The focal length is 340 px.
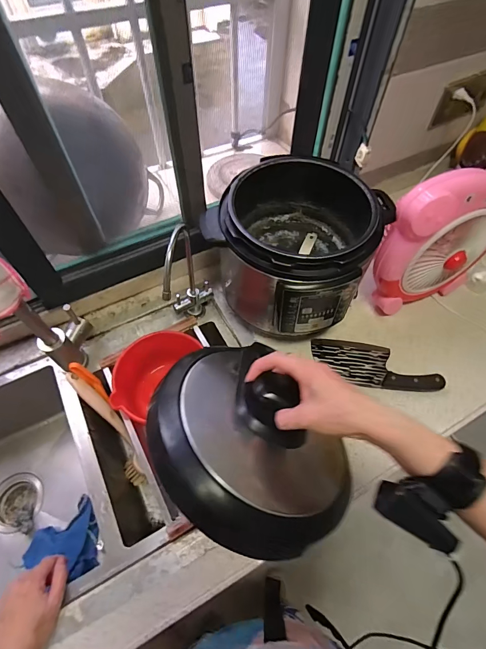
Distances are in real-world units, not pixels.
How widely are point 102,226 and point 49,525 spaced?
1.984 feet

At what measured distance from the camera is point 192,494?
0.32 meters

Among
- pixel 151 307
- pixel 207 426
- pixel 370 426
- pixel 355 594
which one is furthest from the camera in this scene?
pixel 355 594

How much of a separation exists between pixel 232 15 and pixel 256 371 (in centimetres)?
84.6

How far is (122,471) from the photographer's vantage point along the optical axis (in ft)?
2.15

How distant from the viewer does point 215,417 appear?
39.6 cm

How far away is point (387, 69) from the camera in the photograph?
63.6 centimetres

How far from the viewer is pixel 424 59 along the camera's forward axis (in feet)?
2.20

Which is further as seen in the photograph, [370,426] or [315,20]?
[315,20]

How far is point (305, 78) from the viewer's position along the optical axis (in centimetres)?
57.3

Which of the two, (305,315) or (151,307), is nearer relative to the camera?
(305,315)

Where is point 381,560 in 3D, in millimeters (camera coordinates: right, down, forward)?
(453, 773, 1121)

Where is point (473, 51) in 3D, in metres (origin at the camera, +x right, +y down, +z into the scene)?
(0.482, -0.571, 0.714)

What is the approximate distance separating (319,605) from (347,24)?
1.55 m

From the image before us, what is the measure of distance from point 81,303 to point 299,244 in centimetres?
45.7

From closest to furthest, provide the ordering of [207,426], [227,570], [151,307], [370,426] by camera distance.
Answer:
[370,426] < [207,426] < [227,570] < [151,307]

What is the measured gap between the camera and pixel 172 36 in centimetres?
44.9

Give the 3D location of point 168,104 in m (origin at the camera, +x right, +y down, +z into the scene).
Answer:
(-0.111, -0.330, 0.513)

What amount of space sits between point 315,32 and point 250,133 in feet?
1.66

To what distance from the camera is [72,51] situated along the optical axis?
0.68 m

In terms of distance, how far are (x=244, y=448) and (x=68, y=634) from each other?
367 millimetres

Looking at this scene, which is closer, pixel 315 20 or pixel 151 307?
pixel 315 20

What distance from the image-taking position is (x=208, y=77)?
34.06 inches
